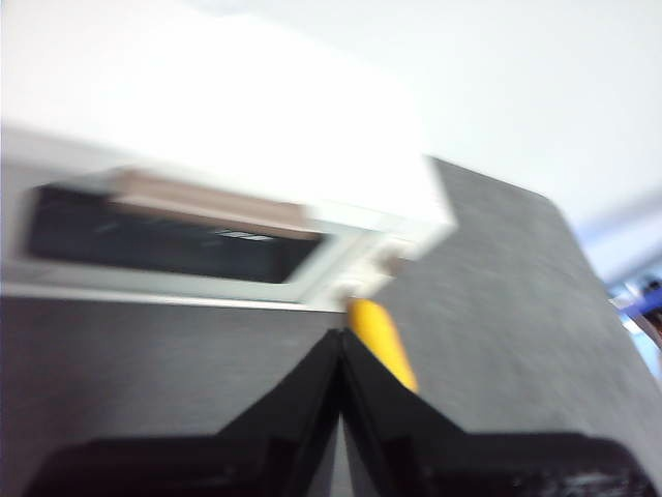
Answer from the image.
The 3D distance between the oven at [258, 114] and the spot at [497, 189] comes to 0.762 m.
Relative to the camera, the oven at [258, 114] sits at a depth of 0.350 m.
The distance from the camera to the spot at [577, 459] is 0.053 m.
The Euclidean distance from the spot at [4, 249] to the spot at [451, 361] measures 0.511 m.
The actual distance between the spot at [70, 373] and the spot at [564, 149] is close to 0.968 m.
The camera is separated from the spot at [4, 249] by 0.332 m.
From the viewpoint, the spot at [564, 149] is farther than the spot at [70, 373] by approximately 0.608 m.
